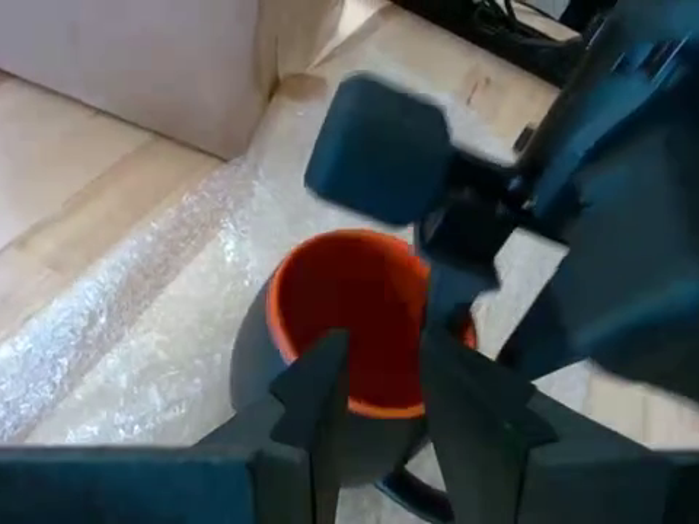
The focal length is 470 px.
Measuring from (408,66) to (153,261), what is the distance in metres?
0.361

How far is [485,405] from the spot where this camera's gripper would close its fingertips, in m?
0.041

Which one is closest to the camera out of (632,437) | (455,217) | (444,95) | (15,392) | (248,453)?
(248,453)

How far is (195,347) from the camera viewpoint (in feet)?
0.885

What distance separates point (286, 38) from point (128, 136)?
13.7cm

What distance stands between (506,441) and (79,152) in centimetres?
35.3

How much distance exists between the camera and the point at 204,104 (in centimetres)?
32.7

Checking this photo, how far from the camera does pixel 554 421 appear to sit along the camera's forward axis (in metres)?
0.064

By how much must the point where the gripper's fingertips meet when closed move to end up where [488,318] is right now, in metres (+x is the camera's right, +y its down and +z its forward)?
(0.092, 0.020, 0.233)

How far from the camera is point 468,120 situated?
19.15 inches

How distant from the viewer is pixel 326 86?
453 mm

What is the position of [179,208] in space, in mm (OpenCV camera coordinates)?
(-117, -36, 323)

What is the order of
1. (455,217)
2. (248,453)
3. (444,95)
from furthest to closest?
(444,95), (455,217), (248,453)

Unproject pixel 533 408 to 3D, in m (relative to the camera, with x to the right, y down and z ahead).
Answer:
(0.027, 0.021, 0.068)

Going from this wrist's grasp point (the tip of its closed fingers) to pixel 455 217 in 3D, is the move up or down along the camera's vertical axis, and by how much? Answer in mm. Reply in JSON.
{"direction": "up", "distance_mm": 35}

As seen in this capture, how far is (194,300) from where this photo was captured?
286mm

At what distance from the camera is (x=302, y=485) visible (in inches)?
1.99

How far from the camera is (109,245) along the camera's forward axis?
0.959 ft

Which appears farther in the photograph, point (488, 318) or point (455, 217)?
point (488, 318)

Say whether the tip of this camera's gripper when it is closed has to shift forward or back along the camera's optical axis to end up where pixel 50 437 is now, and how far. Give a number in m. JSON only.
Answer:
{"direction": "forward", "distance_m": 0.114}

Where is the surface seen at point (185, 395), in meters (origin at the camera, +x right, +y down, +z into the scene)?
(-0.089, 0.072, 0.253)

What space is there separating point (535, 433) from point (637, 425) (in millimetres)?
327

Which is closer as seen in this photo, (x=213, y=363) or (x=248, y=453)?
(x=248, y=453)

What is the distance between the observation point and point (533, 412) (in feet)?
0.218

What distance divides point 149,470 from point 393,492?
243 mm

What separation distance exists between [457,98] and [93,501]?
0.526 metres
